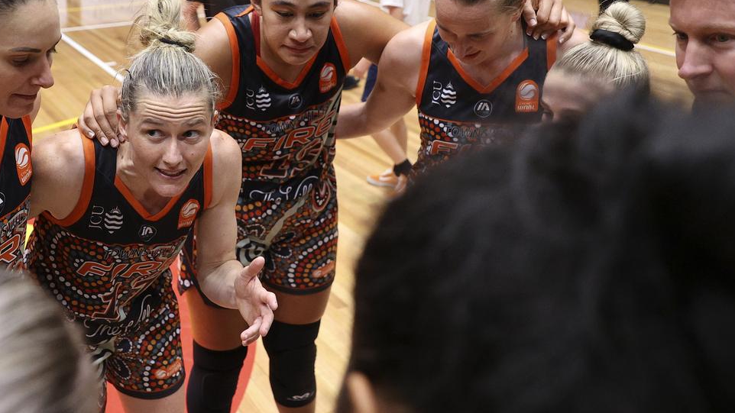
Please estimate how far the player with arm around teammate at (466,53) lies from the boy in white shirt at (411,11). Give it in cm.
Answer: 255.0 cm.
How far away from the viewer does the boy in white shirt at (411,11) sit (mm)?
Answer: 4926 mm.
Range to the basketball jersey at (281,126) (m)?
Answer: 2.690 m.
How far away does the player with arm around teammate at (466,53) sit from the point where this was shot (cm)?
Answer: 243.9 cm.
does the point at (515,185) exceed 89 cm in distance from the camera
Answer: Yes.
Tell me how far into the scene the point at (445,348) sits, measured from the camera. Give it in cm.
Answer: 116.7 cm.
